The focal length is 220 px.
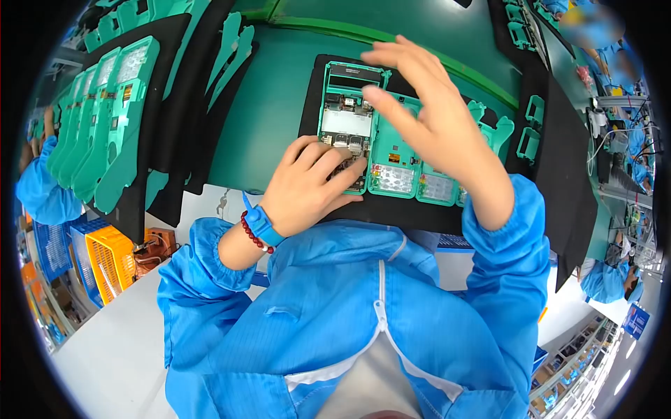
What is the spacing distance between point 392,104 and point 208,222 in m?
0.28

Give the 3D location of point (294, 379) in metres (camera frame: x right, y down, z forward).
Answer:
(-0.043, 0.145, 0.139)

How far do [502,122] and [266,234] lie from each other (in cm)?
41.2

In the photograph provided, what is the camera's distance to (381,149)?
0.30 metres

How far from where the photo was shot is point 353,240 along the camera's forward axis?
367 mm

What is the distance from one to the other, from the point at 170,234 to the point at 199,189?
999 mm

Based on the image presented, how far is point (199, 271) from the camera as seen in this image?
228 millimetres

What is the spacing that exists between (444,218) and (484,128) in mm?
182

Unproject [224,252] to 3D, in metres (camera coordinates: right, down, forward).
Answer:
(-0.161, 0.055, 0.251)

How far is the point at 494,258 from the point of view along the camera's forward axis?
0.676ft

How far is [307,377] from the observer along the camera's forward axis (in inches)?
5.60

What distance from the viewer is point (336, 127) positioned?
27.7cm

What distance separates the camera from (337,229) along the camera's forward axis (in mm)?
378

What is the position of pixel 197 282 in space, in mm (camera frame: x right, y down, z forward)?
(-198, 97, 229)

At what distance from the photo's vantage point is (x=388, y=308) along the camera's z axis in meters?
0.21

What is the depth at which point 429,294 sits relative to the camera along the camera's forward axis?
0.738 feet
